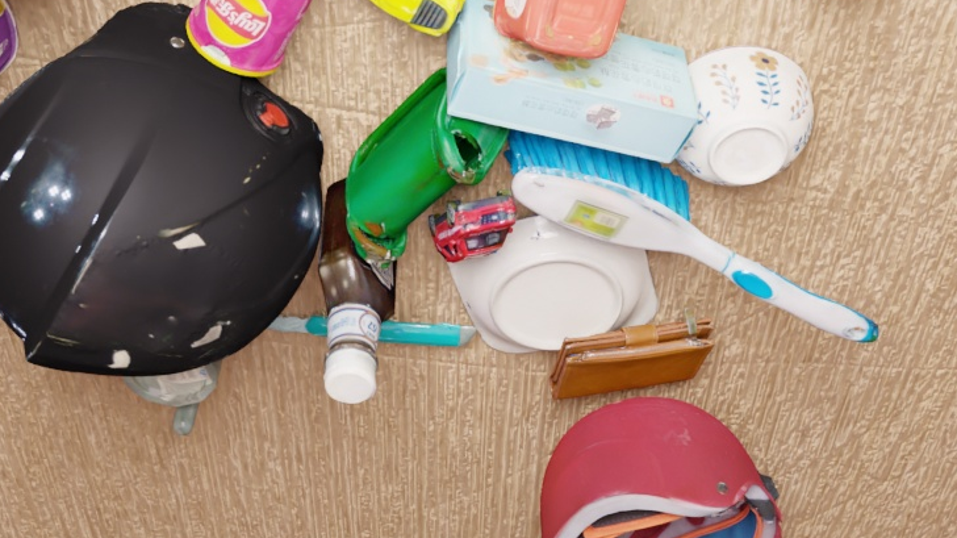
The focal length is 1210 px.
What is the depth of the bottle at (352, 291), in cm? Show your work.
Edge pixels: (344, 180), (344, 403)
Actual size ≈ 16.8 cm
Size in the image = 403 - 180 = 223 px
Depth = focal length · actual size / size in the image = 1210 · 16.8 / 223 = 91.2 cm
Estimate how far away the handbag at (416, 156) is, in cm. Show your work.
Edge pixels: (368, 262), (504, 129)
Actual size ≈ 14.0 cm
Size in the image = √((504 - 368)² + (262 - 129)²) = 190 px
Depth = focal length · actual size / size in the image = 1210 · 14.0 / 190 = 89.2 cm
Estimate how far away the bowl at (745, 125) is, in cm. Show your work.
Edge pixels: (745, 46), (745, 186)
Actual size ≈ 10.3 cm
Size in the image = 186 - 46 = 140 px
Depth = focal length · actual size / size in the image = 1210 · 10.3 / 140 = 89.0 cm
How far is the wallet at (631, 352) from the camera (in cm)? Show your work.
Edge pixels: (551, 373), (713, 343)
Actual size ≈ 14.2 cm
Size in the image = √((713 - 551)² + (373 - 343)²) = 165 px
Depth = focal length · actual size / size in the image = 1210 · 14.2 / 165 = 104.1 cm
